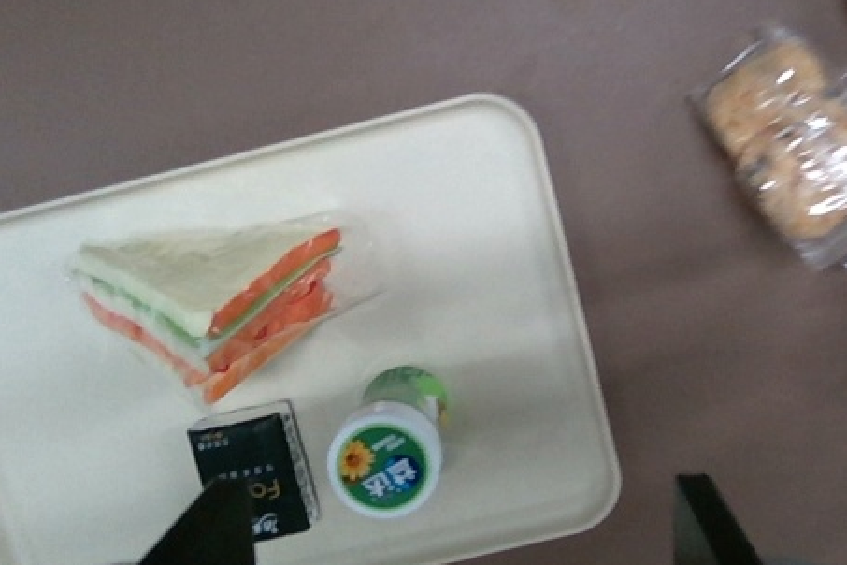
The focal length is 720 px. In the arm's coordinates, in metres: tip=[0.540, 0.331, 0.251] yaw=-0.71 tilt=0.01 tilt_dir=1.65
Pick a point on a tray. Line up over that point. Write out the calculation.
Tray: pixel (64, 429)
Going straight down, the gripper lands at: (503, 270)
Error right in the image: about -0.270 m
Error up in the image: about -0.091 m
Image right, in the arm's axes = (cos(yaw), sin(yaw)) = (cos(-0.71), sin(-0.71)) = (0.758, -0.652)
Image up, in the arm's axes = (-sin(yaw), cos(yaw)) = (0.652, 0.758)
Move = error right * image right + error up * image up = -0.270 * (0.758, -0.652) + (-0.091) * (0.652, 0.758) = (-0.264, 0.107) m
Goal = tip + move = (0.540, 0.331) + (-0.264, 0.107) = (0.276, 0.438) m
Length of the move = sqrt((-0.264)^2 + 0.107^2) = 0.285 m
Already lined up (within 0.02 m)? 0.285 >= 0.02, so no
